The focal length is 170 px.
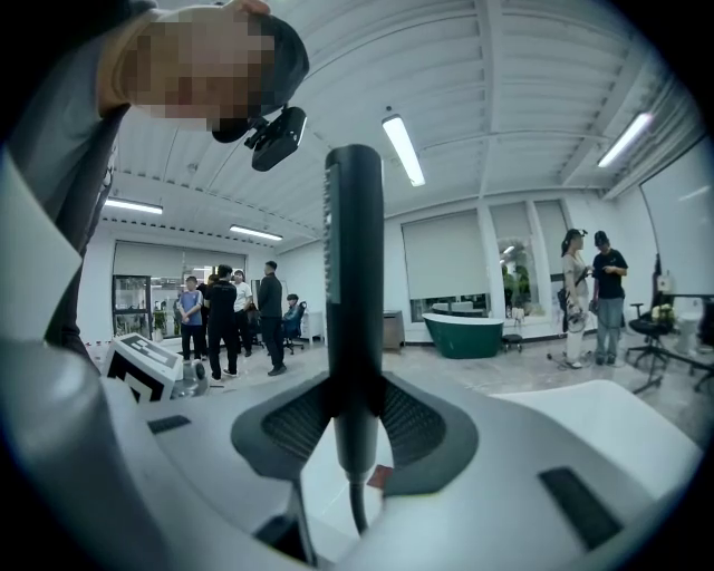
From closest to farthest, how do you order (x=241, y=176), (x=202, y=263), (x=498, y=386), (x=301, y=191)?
(x=498, y=386) < (x=241, y=176) < (x=301, y=191) < (x=202, y=263)

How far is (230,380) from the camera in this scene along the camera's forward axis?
5.888 ft

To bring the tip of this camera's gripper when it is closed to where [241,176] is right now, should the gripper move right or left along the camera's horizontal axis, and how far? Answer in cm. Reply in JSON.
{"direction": "left", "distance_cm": 161.8}

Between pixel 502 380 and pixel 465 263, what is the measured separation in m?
2.071

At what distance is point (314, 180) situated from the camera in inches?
86.69

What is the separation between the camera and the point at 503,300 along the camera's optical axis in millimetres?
2384

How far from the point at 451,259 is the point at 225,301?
3.718 m

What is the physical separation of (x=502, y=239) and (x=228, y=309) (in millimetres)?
4512

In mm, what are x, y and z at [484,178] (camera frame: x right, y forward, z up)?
(1906, 1953, 1649)

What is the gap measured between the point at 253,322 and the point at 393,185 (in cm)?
411.9

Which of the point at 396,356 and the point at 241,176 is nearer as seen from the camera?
the point at 241,176

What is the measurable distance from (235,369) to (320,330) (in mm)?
2242

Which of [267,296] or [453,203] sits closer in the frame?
[267,296]

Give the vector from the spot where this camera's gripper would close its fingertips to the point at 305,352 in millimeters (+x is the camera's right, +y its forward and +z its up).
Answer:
(-1066, 3011, -1249)

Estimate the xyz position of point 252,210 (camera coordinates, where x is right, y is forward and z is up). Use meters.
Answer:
(-1.963, 2.640, 1.416)

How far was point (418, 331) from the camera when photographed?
3.107 m

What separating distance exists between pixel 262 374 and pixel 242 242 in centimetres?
360.2

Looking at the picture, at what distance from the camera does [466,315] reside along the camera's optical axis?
9.316 ft

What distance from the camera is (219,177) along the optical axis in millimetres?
1673

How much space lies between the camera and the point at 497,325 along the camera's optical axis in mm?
1940

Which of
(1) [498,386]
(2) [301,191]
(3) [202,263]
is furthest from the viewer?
(3) [202,263]

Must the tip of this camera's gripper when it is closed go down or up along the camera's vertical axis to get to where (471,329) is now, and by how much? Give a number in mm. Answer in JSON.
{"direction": "down", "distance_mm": 543}

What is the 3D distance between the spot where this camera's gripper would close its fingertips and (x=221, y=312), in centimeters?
251.8

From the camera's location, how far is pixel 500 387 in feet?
4.285

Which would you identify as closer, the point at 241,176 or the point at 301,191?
the point at 241,176

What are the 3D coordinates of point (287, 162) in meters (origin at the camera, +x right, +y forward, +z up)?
(-0.918, 1.758, 1.590)

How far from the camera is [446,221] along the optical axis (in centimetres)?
293.4
